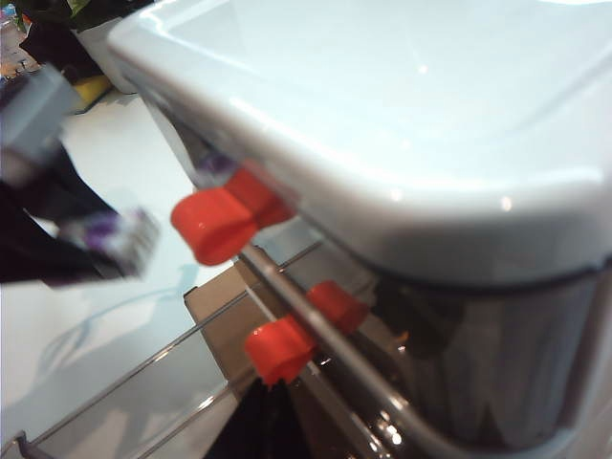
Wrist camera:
(1) Estimate how far the spot at (94, 146) lies from the spot at (203, 22) in the physical scene. Use metres. Roughly is fine.
Solution: approximately 0.69 metres
(2) What distance is there between the spot at (121, 326) and the spot at (109, 160)? Use metres. Roughly is fine.
Solution: approximately 0.35 metres
(3) Range to the spot at (271, 221)? Use metres. Roughly is fine.
Solution: approximately 0.09 metres
